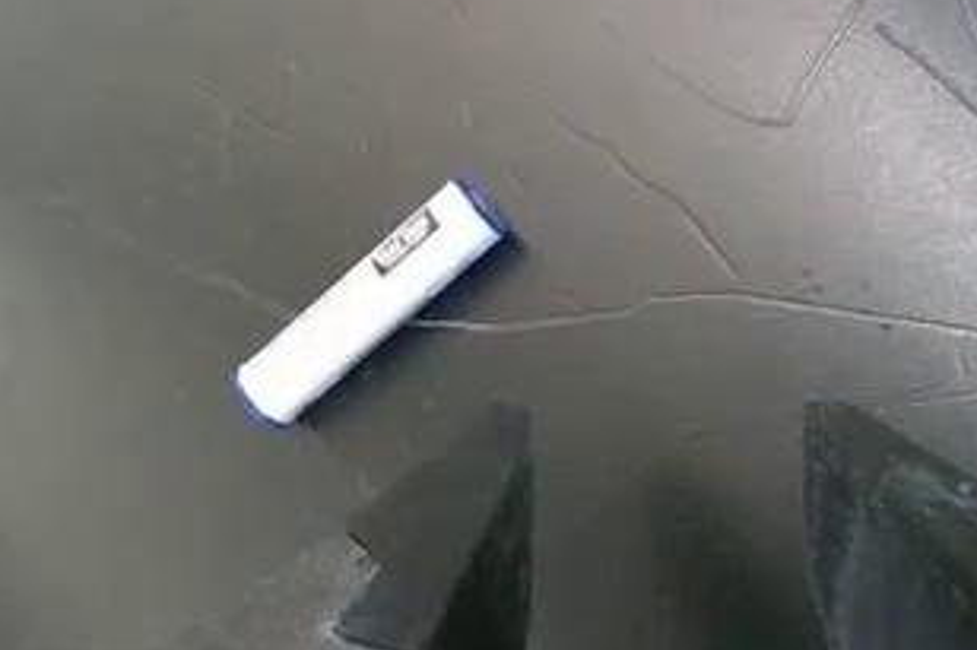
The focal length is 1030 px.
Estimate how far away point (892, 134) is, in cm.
13.2
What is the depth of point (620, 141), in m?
0.144
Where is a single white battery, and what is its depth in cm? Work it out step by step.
Pixel: (369, 299)
Edges: (252, 407), (483, 204)
Size in the image = sqrt((483 - 252)^2 + (407 - 204)^2) = 308 px
Real size: about 4.3 cm
Depth = focal length * real size / size in the image = 1030 * 4.3 / 308 = 14.4 cm
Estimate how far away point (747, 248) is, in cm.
13.5
